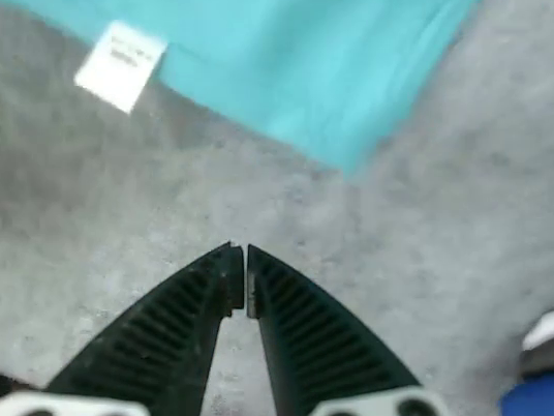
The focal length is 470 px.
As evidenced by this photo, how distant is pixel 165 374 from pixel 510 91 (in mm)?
136

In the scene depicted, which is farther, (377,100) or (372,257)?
(372,257)

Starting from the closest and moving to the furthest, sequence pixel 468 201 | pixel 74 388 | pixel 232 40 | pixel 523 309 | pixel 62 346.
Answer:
pixel 74 388
pixel 232 40
pixel 468 201
pixel 523 309
pixel 62 346

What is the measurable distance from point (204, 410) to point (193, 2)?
22.3cm

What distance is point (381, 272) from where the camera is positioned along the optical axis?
0.20 meters

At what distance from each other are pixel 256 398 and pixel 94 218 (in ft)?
0.45

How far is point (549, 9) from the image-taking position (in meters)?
0.14

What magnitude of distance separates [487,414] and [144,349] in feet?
0.76

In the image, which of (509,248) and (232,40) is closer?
(232,40)

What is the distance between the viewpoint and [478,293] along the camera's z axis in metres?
0.21

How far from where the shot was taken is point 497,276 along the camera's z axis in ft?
0.66

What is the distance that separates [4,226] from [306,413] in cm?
17.6

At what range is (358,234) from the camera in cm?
19.3

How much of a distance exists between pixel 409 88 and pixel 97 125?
0.11m

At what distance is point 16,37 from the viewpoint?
155 millimetres

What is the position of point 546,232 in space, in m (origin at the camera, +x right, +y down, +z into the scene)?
(0.105, 0.009, 0.186)

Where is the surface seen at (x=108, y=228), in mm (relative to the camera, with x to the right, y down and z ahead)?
(-72, 9, 200)

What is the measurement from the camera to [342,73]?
154mm

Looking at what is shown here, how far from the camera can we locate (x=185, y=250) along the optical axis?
20.5 cm

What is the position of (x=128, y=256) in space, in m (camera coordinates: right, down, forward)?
(-0.066, 0.021, 0.209)

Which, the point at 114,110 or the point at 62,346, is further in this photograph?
the point at 62,346

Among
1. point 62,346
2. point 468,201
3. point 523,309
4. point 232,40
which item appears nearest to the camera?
point 232,40

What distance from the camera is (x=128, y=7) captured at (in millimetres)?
147
